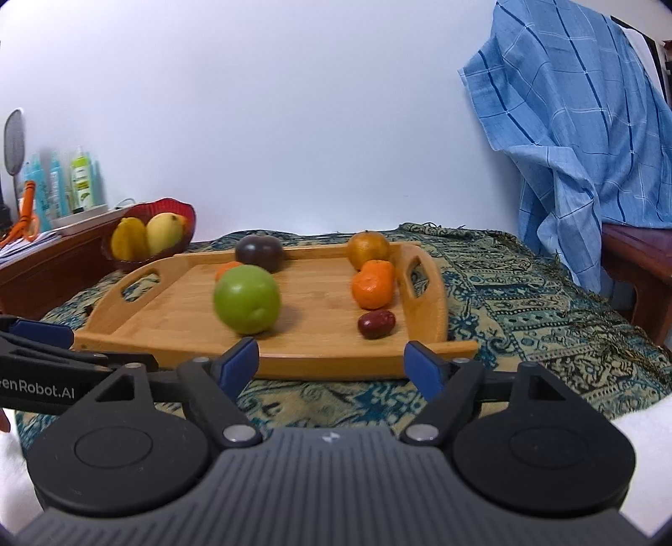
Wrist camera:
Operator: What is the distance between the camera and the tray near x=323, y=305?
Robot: 30.6 centimeters
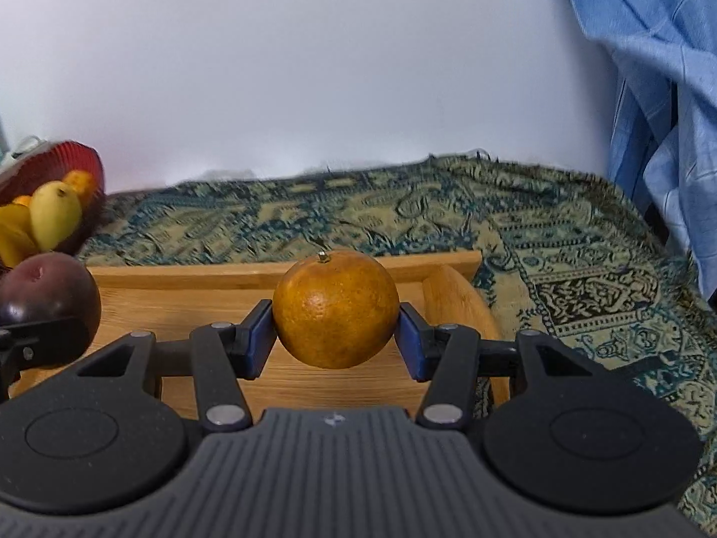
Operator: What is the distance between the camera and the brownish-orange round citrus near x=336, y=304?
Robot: 12.0 centimeters
